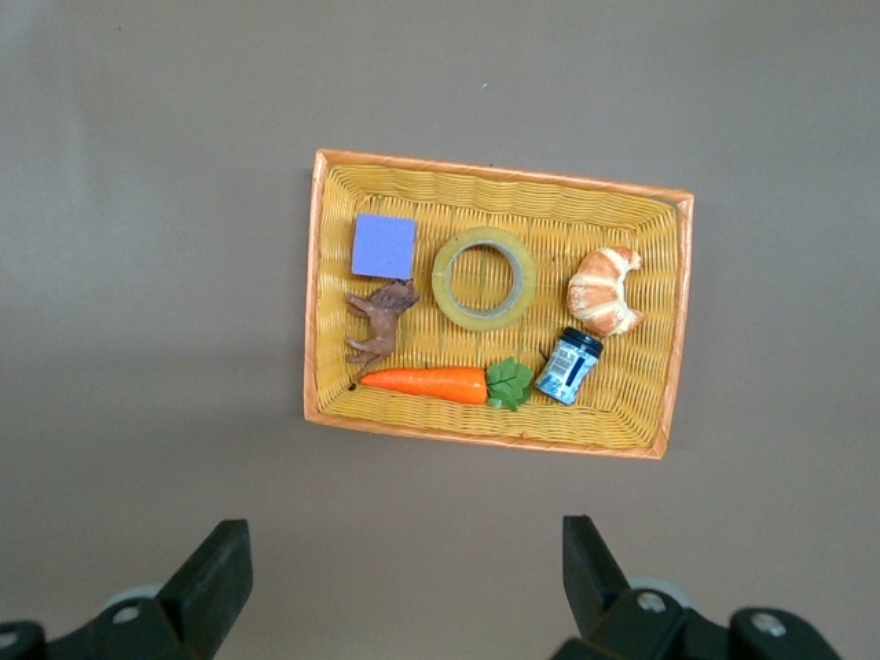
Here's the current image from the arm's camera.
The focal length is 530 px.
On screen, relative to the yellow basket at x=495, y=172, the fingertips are lower.
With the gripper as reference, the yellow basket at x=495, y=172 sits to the right.
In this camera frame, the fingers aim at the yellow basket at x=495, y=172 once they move up.
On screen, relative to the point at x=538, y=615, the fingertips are higher.
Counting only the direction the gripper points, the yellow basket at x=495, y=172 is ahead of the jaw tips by 15.2 inches.
